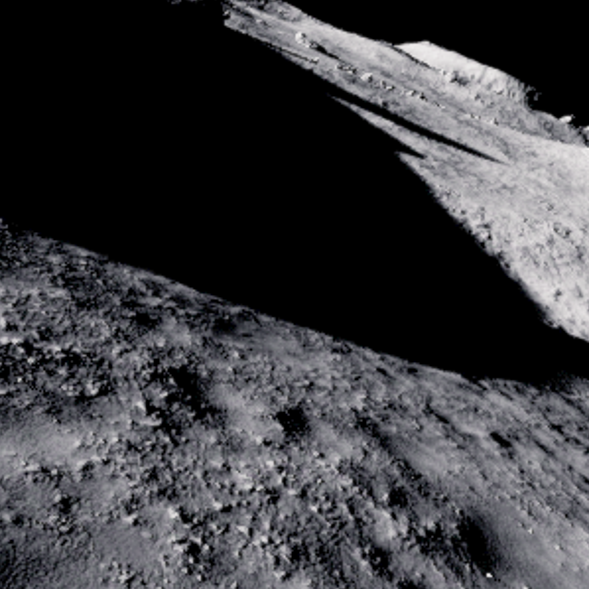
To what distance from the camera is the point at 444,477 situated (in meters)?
6.12

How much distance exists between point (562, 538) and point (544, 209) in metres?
44.8

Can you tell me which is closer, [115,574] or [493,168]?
[115,574]

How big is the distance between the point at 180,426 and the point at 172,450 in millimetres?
411

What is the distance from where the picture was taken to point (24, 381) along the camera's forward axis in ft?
14.1

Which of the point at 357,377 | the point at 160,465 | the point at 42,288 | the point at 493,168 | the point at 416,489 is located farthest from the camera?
the point at 493,168

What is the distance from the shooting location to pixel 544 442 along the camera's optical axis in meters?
9.84

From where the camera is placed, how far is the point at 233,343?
7.48 meters

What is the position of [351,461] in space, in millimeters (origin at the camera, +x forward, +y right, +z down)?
(5476, 524, 1475)

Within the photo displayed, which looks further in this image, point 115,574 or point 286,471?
point 286,471

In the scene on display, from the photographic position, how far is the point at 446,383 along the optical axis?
36.7 feet

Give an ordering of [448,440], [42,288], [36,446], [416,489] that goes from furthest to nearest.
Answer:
[448,440] > [42,288] > [416,489] > [36,446]

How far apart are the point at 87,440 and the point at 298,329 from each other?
19.9 feet

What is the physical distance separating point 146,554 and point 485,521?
11.4ft

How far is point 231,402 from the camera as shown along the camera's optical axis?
5.62 meters

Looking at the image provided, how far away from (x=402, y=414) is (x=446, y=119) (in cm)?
7641

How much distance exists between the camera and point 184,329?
7.11 m

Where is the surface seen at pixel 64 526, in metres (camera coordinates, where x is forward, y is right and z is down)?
(3.11, -1.08, 1.12)

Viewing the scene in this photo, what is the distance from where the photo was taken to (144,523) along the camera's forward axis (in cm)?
340

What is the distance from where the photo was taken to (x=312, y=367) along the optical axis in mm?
8035

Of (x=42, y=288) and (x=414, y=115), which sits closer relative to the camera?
(x=42, y=288)

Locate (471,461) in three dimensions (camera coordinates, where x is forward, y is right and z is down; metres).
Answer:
(7.06, 2.07, 1.94)

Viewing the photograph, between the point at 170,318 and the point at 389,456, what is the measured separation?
2932mm
